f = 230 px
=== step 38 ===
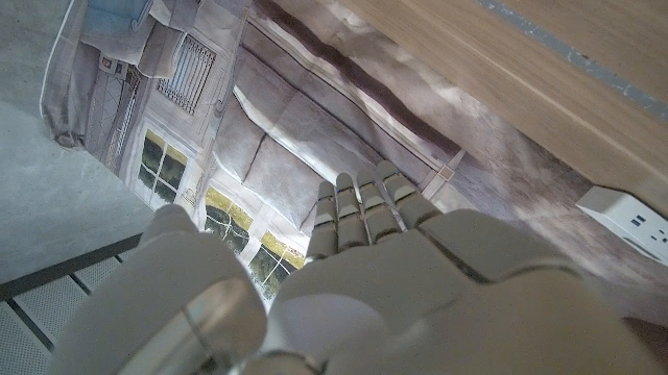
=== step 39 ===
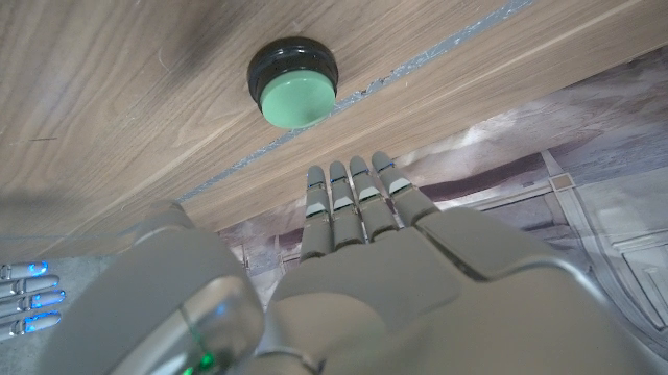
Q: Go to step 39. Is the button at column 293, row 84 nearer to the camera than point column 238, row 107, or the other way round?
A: button at column 293, row 84
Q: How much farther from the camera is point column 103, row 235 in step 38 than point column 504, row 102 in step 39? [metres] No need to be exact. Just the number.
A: 0.81
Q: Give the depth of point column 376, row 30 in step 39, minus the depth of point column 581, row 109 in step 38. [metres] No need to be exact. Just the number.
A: -0.08
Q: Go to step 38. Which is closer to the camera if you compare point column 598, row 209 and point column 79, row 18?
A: point column 598, row 209
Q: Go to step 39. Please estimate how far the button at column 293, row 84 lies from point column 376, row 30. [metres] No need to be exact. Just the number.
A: 0.09
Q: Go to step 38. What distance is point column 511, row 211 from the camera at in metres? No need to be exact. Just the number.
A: 0.49
